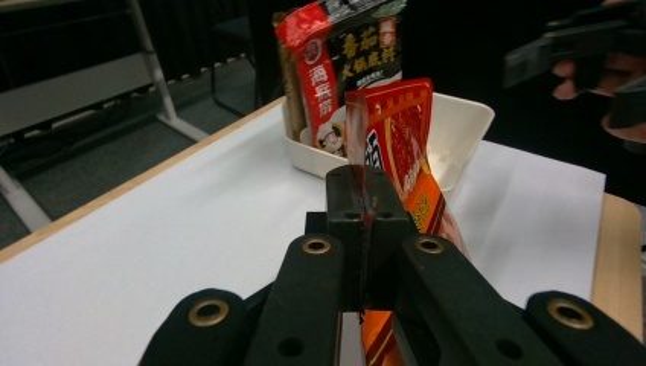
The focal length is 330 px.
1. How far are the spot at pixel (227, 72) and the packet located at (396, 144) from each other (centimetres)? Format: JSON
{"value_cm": 247.6}
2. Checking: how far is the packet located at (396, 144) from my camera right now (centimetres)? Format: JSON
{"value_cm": 16.3}
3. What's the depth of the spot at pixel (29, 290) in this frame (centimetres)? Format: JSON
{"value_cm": 31.8}
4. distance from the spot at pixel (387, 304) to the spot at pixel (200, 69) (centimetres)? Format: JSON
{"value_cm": 257.1}
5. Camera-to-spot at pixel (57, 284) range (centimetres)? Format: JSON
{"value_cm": 32.3}
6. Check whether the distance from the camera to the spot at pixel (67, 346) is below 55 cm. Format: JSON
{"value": true}
